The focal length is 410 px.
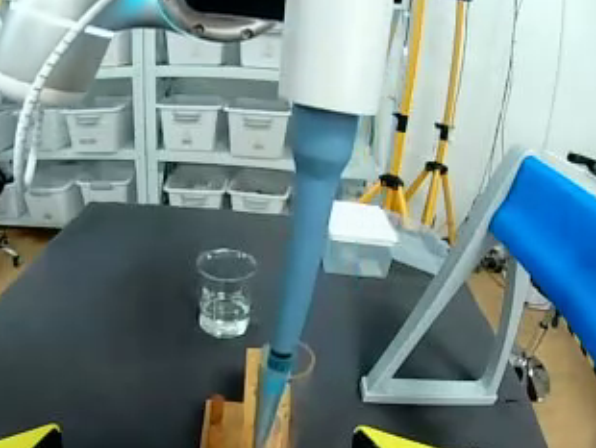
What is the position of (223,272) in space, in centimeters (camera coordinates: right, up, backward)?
(-8.1, -5.3, -44.0)

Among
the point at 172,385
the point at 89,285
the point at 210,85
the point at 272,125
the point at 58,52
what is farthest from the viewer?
the point at 210,85

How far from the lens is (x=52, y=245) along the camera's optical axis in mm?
569

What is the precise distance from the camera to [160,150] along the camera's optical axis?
6.121 ft

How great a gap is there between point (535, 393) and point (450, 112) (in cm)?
134.6

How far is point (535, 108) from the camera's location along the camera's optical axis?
2305mm

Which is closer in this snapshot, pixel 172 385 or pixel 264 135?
pixel 172 385

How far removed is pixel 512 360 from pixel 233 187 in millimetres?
1599

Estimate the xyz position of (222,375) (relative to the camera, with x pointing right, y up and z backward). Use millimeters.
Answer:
(-74, -153, -385)

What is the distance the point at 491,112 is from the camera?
229.9 centimetres

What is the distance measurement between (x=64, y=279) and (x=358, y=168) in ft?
5.390

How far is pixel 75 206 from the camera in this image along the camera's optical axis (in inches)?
77.57

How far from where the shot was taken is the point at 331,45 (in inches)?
3.51

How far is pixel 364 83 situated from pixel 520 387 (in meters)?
0.480

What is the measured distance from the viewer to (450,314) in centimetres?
54.4

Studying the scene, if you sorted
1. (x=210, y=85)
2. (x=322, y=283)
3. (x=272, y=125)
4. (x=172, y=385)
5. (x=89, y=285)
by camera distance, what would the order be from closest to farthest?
(x=172, y=385) → (x=89, y=285) → (x=322, y=283) → (x=272, y=125) → (x=210, y=85)

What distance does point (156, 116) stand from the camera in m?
1.803

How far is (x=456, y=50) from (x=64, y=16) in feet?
6.296

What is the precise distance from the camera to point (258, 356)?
30.3cm

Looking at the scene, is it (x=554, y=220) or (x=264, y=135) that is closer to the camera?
(x=554, y=220)

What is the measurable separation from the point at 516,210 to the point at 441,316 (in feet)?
0.979

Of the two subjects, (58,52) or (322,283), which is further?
(322,283)

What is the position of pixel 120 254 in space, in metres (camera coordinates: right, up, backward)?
(-0.266, -0.042, -0.567)
